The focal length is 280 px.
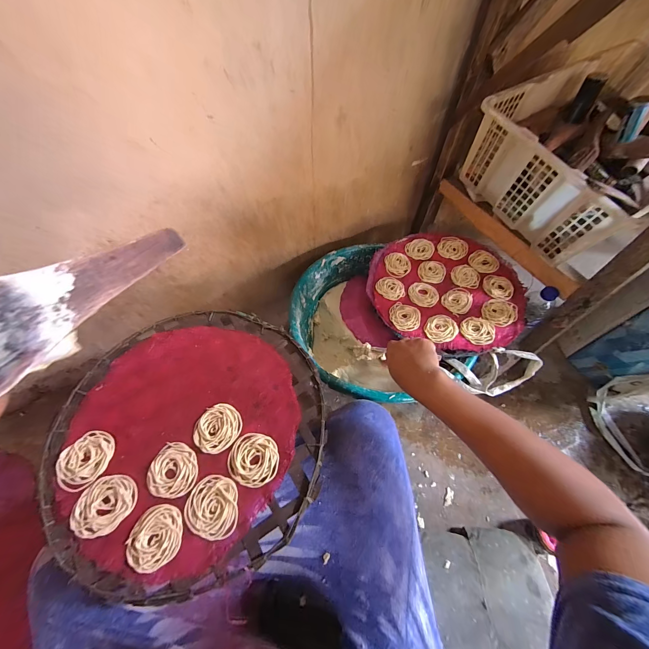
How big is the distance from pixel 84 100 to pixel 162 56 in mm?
123

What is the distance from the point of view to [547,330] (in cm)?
68.0

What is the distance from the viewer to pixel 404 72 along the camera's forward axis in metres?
0.582

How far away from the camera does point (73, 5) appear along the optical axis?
330 mm

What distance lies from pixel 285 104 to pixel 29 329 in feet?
1.760

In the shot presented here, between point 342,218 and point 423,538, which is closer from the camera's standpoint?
point 423,538

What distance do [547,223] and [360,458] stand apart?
1.947 ft

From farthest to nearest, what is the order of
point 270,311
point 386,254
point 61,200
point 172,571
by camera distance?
point 270,311
point 386,254
point 61,200
point 172,571

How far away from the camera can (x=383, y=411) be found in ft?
1.684

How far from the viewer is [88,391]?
463 mm

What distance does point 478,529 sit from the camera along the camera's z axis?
55.7 centimetres

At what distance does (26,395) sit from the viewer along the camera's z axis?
682 millimetres

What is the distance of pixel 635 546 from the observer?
25.8 cm

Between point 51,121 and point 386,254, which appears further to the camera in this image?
point 386,254

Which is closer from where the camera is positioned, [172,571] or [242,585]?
[172,571]

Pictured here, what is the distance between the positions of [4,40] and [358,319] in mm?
694

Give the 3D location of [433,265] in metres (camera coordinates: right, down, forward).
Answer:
(0.278, -0.151, 0.723)

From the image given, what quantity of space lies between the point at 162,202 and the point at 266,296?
1.203 ft

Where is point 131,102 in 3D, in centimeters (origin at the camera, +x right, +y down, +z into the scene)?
(-28.3, -32.6, 41.7)

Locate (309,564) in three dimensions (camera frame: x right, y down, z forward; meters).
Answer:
(-0.021, 0.337, 0.398)

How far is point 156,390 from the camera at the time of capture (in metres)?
0.461

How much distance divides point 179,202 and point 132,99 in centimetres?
16.2

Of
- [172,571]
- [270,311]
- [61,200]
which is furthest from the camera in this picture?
[270,311]
